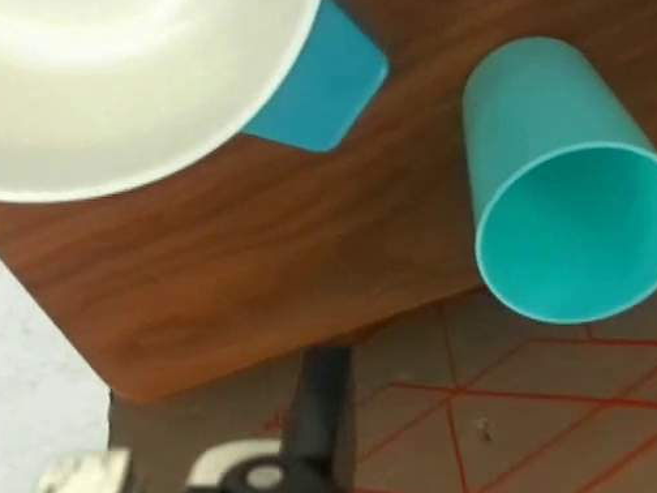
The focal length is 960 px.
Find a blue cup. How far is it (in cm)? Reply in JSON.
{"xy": [571, 189], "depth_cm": 24.0}
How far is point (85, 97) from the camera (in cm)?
22.9
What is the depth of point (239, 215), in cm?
28.1
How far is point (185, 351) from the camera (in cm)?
31.1
